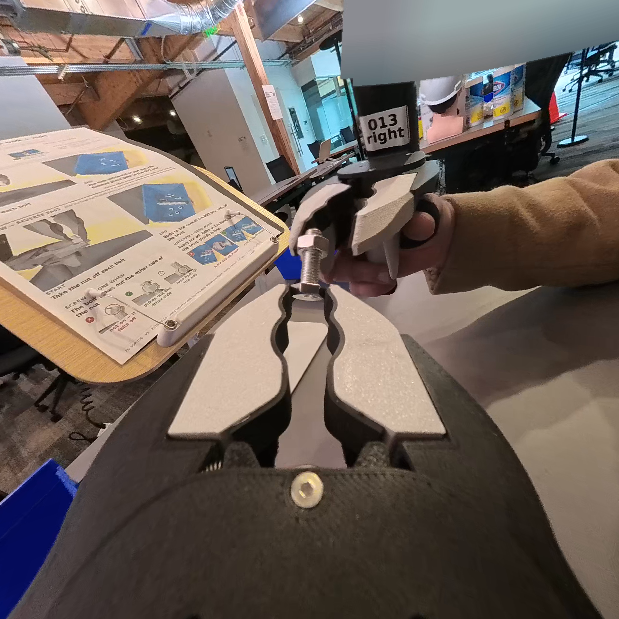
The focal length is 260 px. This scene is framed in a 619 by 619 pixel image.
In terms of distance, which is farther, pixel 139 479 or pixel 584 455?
pixel 584 455

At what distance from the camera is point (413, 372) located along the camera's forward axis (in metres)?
0.08

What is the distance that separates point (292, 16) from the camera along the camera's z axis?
11.164 feet

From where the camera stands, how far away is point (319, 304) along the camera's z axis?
53.5 centimetres

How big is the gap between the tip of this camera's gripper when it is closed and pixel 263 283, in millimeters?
282

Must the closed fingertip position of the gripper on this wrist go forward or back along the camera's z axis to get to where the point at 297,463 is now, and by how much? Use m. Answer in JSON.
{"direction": "forward", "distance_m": 0.143}

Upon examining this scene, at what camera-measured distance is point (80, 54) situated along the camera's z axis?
3653 millimetres

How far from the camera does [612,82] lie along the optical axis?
13.430 ft

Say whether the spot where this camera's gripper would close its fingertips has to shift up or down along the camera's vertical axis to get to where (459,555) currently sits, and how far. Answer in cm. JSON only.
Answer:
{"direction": "down", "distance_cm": 5.0}

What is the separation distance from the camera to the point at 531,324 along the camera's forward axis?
318mm

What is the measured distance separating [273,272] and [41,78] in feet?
19.38

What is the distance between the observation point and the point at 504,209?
10.50 inches

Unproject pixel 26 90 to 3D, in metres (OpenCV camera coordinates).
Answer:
(-3.465, -2.676, 3.177)

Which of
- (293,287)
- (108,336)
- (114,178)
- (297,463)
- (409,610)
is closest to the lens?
(409,610)

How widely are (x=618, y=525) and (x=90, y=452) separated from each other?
24.49 inches

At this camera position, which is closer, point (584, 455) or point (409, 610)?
point (409, 610)

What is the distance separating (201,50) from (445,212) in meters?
7.10

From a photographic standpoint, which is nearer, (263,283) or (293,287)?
(293,287)

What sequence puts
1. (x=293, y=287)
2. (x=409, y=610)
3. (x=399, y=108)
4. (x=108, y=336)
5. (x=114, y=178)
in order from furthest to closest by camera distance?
(x=114, y=178), (x=108, y=336), (x=399, y=108), (x=293, y=287), (x=409, y=610)

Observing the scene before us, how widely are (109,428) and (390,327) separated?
565 mm

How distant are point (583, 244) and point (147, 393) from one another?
38.8cm

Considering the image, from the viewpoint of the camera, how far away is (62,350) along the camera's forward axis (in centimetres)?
23.1

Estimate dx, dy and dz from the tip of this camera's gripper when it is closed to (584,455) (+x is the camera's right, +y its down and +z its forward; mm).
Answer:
(218, 126, 63)

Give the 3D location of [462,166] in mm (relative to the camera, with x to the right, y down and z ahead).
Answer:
(1030, -960, 1748)

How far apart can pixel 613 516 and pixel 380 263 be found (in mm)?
236

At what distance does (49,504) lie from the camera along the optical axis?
0.27 metres

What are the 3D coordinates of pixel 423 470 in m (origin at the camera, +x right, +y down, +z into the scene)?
(0.024, 0.034, 0.056)
